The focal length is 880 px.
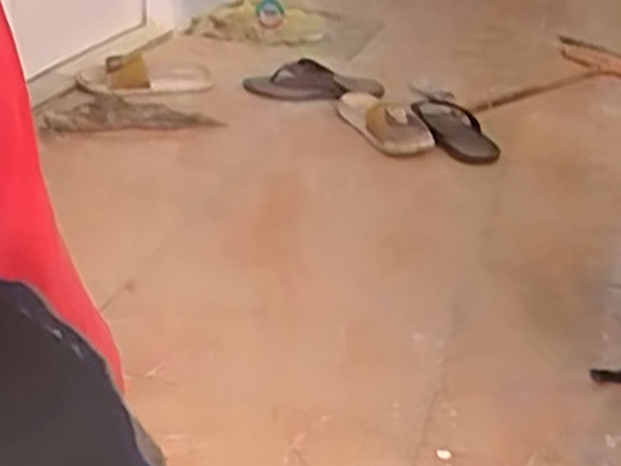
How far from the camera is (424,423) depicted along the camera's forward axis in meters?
0.91

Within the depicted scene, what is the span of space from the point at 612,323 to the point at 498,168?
49.7 centimetres

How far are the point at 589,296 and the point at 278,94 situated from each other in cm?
86.9

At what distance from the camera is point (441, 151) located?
1.58 metres

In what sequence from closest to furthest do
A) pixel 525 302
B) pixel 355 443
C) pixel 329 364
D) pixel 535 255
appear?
pixel 355 443 → pixel 329 364 → pixel 525 302 → pixel 535 255

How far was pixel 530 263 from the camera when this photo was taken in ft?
4.04

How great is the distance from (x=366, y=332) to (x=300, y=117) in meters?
0.77

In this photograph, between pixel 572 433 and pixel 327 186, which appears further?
pixel 327 186

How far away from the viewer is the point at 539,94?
1.79 meters

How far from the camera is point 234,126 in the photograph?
5.523 ft

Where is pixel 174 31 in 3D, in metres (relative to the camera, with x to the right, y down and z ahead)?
(-0.329, -0.489, 2.158)

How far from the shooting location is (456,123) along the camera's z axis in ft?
5.55

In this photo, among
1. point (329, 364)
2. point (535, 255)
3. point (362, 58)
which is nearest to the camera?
point (329, 364)

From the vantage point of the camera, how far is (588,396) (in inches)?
38.20

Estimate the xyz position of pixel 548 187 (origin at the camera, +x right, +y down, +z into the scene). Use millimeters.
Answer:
(424, -81, 1556)

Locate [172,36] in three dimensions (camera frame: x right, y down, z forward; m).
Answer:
(-0.333, -0.474, 2.148)

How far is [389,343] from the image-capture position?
104.1cm

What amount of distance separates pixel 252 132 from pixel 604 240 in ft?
2.21

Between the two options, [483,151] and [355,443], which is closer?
[355,443]

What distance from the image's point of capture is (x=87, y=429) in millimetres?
228

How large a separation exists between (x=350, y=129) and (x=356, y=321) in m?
0.67

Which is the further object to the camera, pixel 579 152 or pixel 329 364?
pixel 579 152

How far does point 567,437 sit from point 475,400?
10.3 cm
